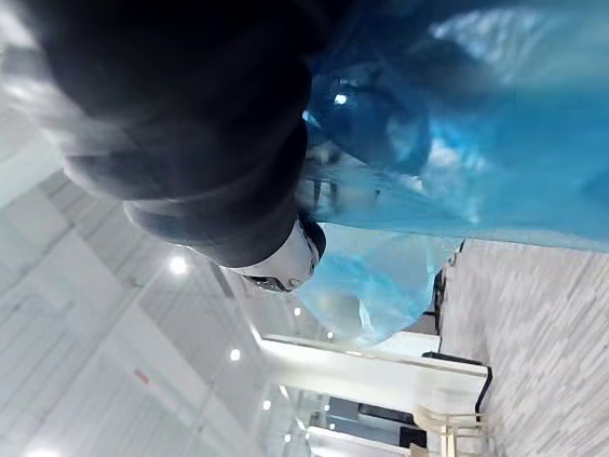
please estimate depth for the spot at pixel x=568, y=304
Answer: The camera is 176.4 cm from the spot at pixel x=568, y=304.
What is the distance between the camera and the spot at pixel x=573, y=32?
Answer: The spot at pixel x=573, y=32 sits about 10.5 cm away.
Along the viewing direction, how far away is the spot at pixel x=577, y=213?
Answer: It's about 12.9 cm away.
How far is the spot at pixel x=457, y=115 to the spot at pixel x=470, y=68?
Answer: The distance is about 1.6 cm.
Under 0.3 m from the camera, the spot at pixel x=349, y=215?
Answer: Yes.
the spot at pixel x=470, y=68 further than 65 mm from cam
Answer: Yes.
